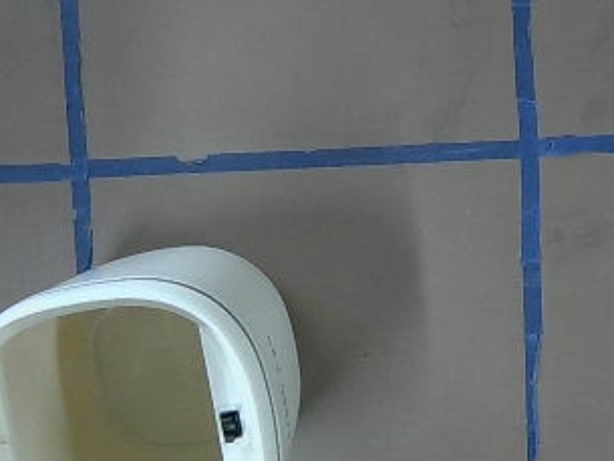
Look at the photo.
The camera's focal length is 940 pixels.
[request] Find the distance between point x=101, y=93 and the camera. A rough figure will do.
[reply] 0.51 m
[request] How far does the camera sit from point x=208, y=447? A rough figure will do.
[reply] 0.51 m
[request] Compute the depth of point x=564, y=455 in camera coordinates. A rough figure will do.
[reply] 0.51 m
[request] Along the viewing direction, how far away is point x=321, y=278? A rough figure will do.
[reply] 0.51 m
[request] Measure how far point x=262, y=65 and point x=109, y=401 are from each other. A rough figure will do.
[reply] 0.20 m
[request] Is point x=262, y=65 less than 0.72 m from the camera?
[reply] yes
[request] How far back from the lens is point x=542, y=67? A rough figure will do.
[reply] 0.48 m
